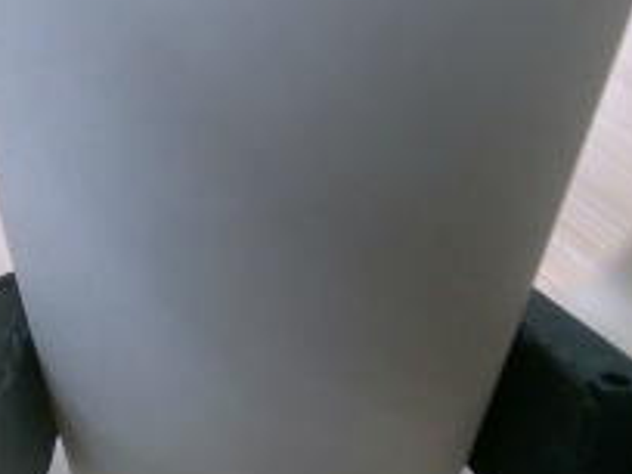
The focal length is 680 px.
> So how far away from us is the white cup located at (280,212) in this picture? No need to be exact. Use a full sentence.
The white cup located at (280,212) is at a depth of 0.05 meters.
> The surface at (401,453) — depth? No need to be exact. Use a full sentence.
The surface at (401,453) lies at roughly 0.07 meters from the camera.
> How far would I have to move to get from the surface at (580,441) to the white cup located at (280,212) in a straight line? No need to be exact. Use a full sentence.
The real-world distance between the surface at (580,441) and the white cup located at (280,212) is approximately 0.05 meters.
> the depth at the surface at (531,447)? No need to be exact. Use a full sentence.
Judging by eye, the surface at (531,447) is 0.08 meters from the camera.
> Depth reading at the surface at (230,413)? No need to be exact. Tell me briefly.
The camera depth at the surface at (230,413) is 0.06 meters.
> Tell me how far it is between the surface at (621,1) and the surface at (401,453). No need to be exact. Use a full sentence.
In the real scene, the surface at (621,1) and the surface at (401,453) are separated by 0.04 meters, point to point.
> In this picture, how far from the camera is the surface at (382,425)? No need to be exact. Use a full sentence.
Judging by eye, the surface at (382,425) is 0.07 meters from the camera.
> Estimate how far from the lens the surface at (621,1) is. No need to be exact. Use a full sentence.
Judging by eye, the surface at (621,1) is 0.05 meters from the camera.
